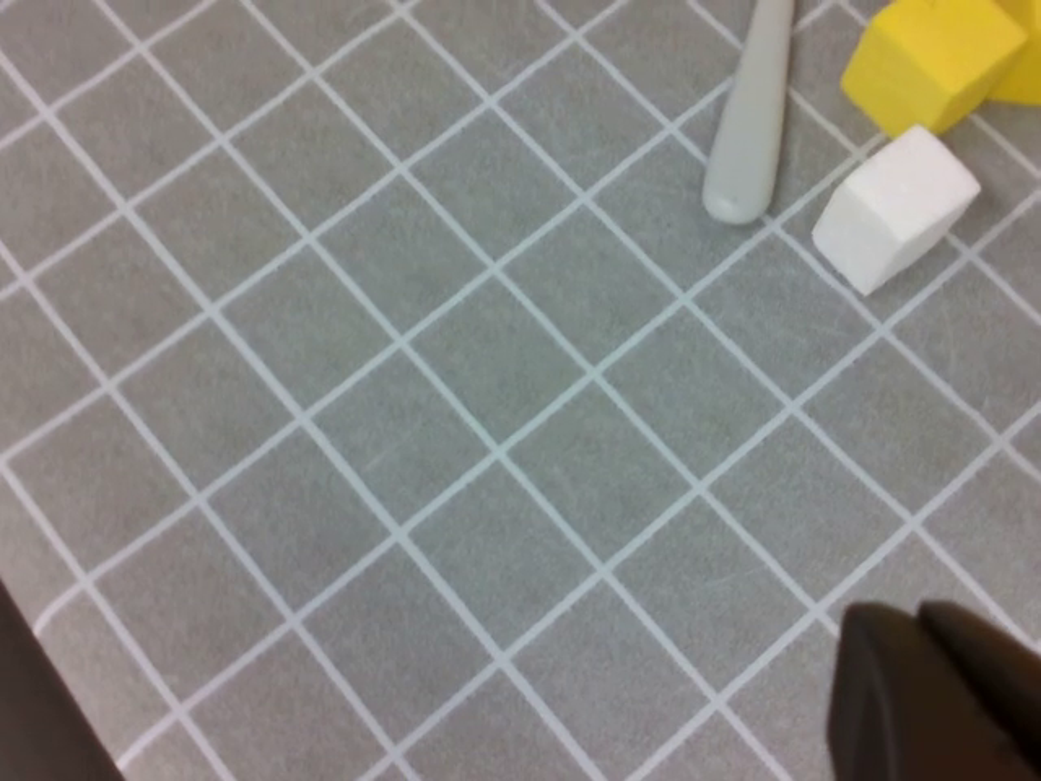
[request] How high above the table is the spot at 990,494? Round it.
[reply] 0.00 m.
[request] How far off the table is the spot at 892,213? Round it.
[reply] 0.04 m.
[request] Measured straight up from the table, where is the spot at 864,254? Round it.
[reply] 0.02 m.
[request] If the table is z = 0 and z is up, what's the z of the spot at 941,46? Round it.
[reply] 0.03 m.
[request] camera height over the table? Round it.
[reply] 0.29 m.
